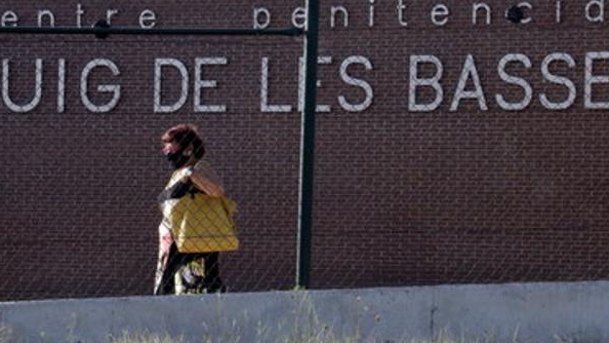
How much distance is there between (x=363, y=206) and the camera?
4028 centimetres

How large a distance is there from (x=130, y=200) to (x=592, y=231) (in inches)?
295

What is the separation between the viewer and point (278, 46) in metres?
40.3

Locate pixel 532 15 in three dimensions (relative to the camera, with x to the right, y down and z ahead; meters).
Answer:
(3.10, -2.11, 38.69)

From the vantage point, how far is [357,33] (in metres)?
40.1

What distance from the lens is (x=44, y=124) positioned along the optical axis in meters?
42.0

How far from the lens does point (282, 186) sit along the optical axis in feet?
132

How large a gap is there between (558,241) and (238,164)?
5.15 meters

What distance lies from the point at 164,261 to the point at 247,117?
2254 centimetres

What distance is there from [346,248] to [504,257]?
285 cm

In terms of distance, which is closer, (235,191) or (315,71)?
(315,71)

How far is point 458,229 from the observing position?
3938cm

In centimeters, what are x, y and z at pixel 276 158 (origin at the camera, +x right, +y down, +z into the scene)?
(-40, -18, 4050)

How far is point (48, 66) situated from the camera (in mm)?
41838

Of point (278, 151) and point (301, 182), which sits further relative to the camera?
point (278, 151)

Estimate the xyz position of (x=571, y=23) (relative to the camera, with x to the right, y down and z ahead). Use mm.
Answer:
(3592, -1993, 38317)

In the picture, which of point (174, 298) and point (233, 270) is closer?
point (174, 298)

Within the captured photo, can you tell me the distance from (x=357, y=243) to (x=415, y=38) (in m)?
3.12

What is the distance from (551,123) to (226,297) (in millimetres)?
22925

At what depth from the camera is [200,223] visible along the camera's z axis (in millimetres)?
17984

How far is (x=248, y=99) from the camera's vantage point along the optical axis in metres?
40.8
